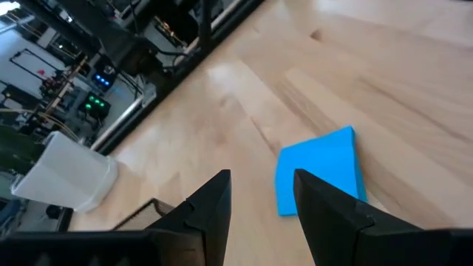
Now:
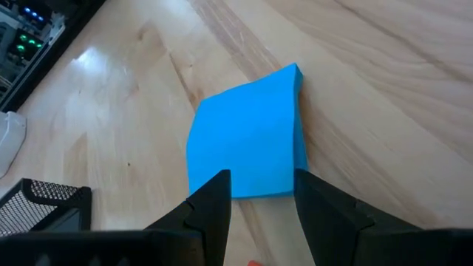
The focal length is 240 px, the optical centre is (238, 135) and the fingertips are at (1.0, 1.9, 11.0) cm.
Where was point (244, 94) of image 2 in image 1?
[314, 145]
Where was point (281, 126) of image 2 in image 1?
[344, 165]
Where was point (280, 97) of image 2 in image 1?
[342, 147]
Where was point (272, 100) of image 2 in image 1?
[336, 148]
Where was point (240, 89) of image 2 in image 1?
[310, 142]
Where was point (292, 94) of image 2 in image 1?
[351, 145]
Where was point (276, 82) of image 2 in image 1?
[336, 137]
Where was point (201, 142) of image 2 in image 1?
[286, 177]
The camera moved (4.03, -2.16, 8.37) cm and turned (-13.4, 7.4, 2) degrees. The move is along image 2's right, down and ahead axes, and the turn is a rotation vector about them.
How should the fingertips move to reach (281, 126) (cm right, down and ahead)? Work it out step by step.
In image 1: (344, 165)
Lens distortion: small
Corrected for the turn = (344, 165) rotated by (13.4, -7.4, -2) degrees = (309, 105)
Disparity in x = 309 - 281 = 28 px
Pixels from centre = 309 - 238 = 71 px
Depth = (focal length × move right - pixels from centre × move ahead) / disparity = (240 × 4.03 - 71 × 8.37) / 28 = (967.2 - 594.27) / 28 = 372.93 / 28 = 13.3 cm
Right of the camera = (x - centre x) × depth / focal length = (281 - 238) × 13.3 / 240 = 2.4 cm
Down from the camera = (y - centre y) × depth / focal length = (126 - 135) × 13.3 / 240 = -0.5 cm
From the fingertips = (right, down, depth) - fingertips = (2.4, -0.5, 13.3) - (1.0, 1.9, 11.0) = (1.4, -2.4, 2.3) cm
Between the fingers? no
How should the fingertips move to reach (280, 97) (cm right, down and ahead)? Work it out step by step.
In image 1: (342, 147)
Lens distortion: small
Corrected for the turn = (342, 147) rotated by (13.4, -7.4, -2) degrees = (308, 88)
Disparity in x = 308 - 280 = 28 px
Pixels from centre = 308 - 238 = 70 px
Depth = (focal length × move right - pixels from centre × move ahead) / disparity = (240 × 4.03 - 70 × 8.37) / 28 = (967.2 - 585.9) / 28 = 381.3 / 28 = 13.6 cm
Right of the camera = (x - centre x) × depth / focal length = (280 - 238) × 13.6 / 240 = 2.4 cm
Down from the camera = (y - centre y) × depth / focal length = (97 - 135) × 13.6 / 240 = -2.2 cm
From the fingertips = (right, down, depth) - fingertips = (2.4, -2.2, 13.6) - (1.0, 1.9, 11.0) = (1.4, -4.1, 2.6) cm
Between the fingers? no
